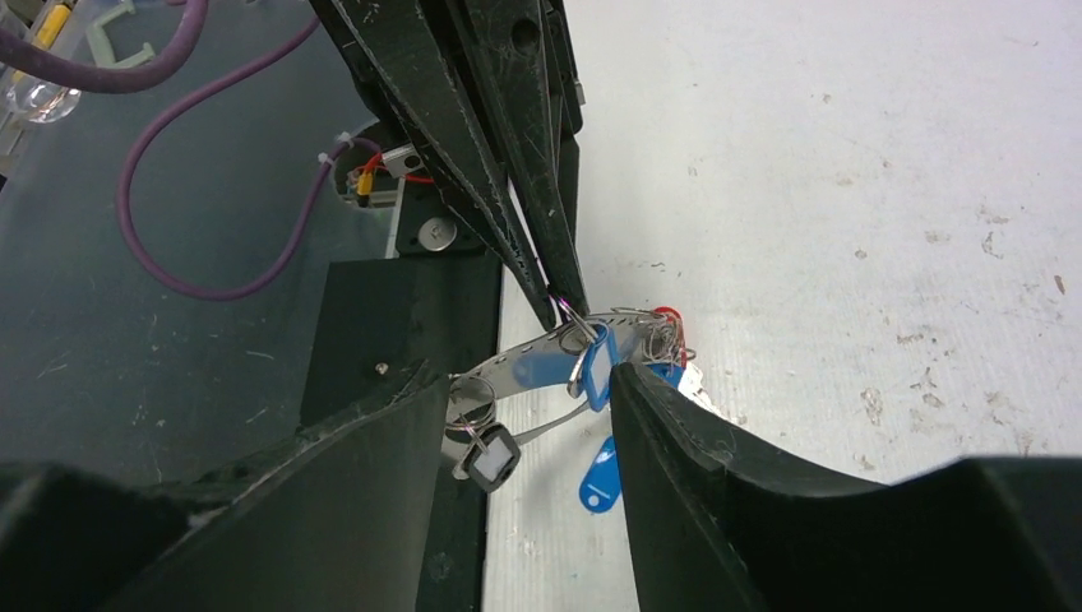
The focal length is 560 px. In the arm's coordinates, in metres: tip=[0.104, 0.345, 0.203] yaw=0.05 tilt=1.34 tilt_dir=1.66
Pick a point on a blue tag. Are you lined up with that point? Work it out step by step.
Blue tag: pixel (599, 364)
Going straight down, the gripper lands at: (589, 484)
Offset right in the picture ≈ 0.019 m
Offset up in the picture ≈ 0.010 m
Picture right, in the arm's axes = (cos(yaw), sin(yaw)) = (cos(0.05), sin(0.05)) = (0.999, 0.050)
Picture up, in the arm's axes = (-sin(yaw), cos(yaw)) = (-0.050, 0.999)
Move = offset right · picture right + offset up · picture up = 0.019 · (0.999, 0.050) + 0.010 · (-0.050, 0.999) = (0.018, 0.011) m
Goal = tip + move = (0.104, 0.345) + (0.018, 0.011) = (0.122, 0.356) m
Length of the move = √(0.018² + 0.011²) = 0.021 m
Lined up (within 0.02 m)? 0.021 ≥ 0.02, so no
